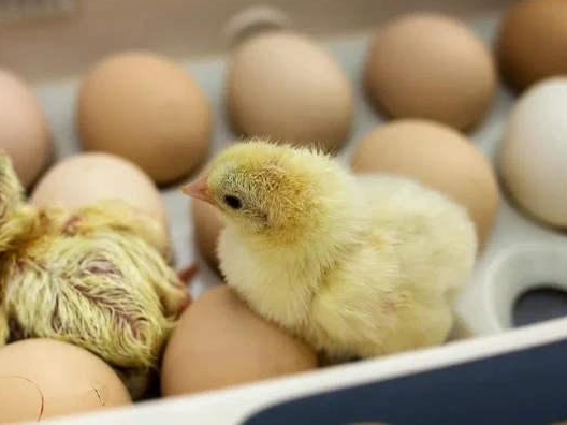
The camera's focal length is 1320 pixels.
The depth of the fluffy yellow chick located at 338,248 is 387 millimeters.
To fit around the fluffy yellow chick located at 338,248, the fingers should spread 52 millimeters.
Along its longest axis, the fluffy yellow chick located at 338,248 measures 85 millimeters.
